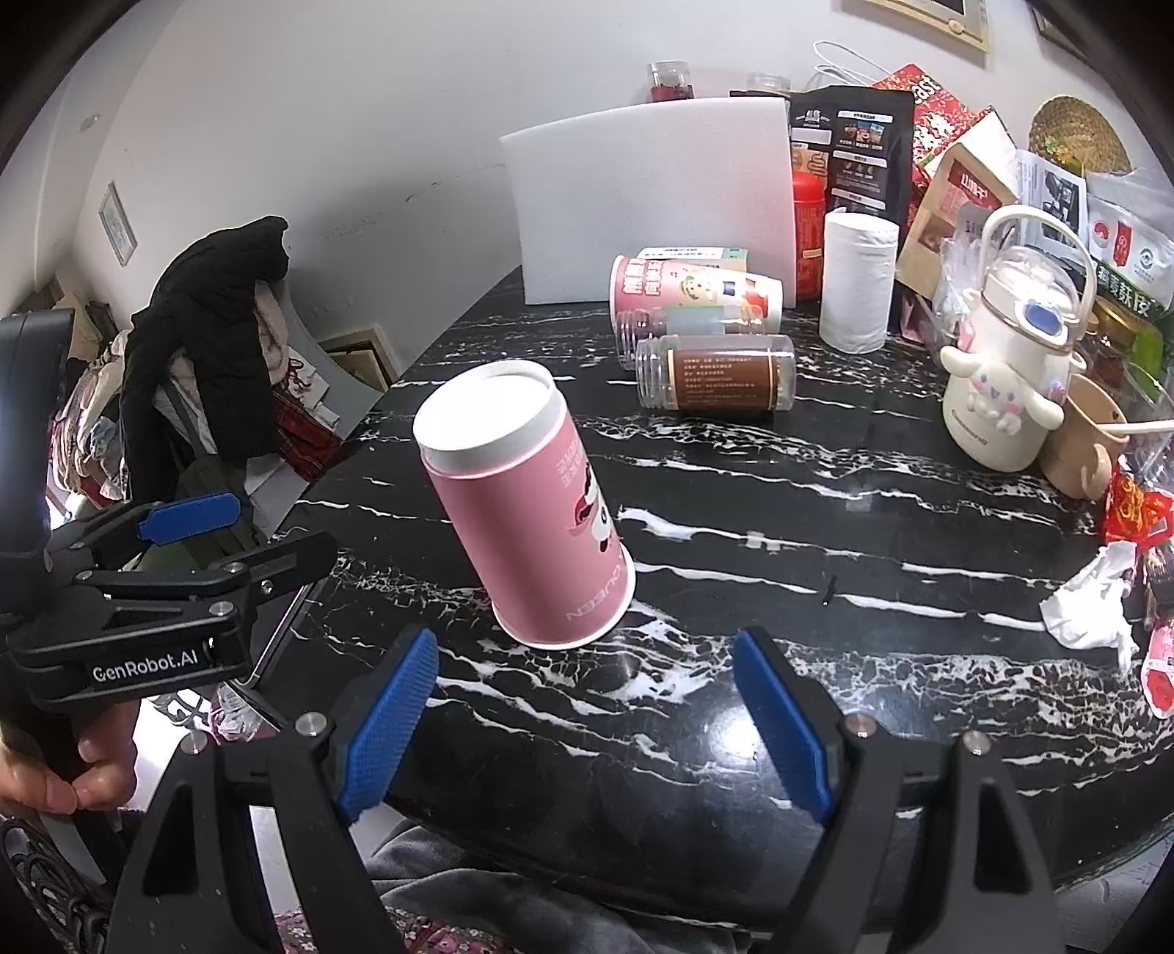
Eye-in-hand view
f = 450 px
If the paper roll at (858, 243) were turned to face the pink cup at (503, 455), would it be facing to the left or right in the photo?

left

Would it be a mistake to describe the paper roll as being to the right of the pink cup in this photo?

no

